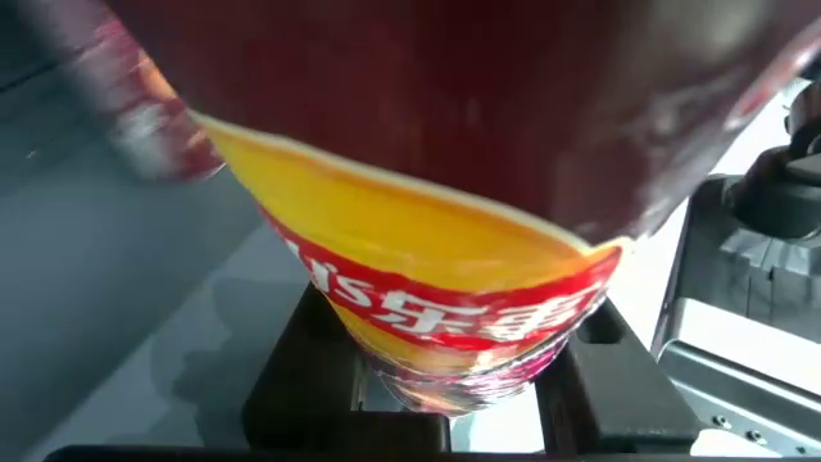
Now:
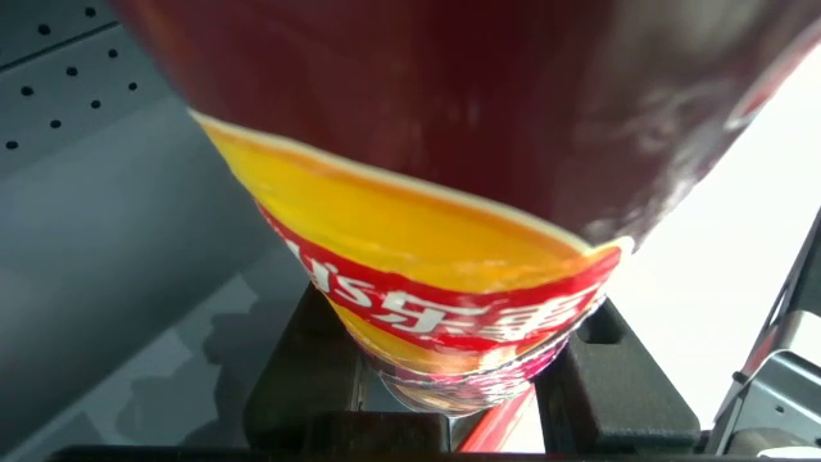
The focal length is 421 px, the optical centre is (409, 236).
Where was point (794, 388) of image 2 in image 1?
[688, 373]
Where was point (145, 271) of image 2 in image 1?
out of view
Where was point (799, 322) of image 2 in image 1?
[684, 309]
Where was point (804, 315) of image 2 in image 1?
[687, 302]
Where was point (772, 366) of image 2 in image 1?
[668, 356]
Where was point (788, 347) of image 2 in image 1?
[678, 335]
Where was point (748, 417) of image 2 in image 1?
hidden
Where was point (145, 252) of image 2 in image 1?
out of view
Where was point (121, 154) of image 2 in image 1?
out of view
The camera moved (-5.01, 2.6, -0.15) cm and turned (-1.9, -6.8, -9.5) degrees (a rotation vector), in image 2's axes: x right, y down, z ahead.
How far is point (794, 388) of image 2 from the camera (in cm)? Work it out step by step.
In image 1: (688, 373)
Lens distortion: small
Without the rotation = (688, 373) rotated by (1.9, 6.8, 9.5) degrees = (733, 421)
Disparity in x = 733 - 794 = -61 px
Pixels from centre = 733 - 409 = 324 px
Depth = (focal length * move right - pixels from centre * move ahead) / disparity = (421 * (-5.01) - 324 * (-0.15)) / (-61) = (-2109.21 - (-48.6)) / (-61) = -2060.61 / (-61) = 33.8 cm
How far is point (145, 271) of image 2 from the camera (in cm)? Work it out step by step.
In image 1: out of view, so can't triangulate
Depth by eye ≈ 23.4 cm
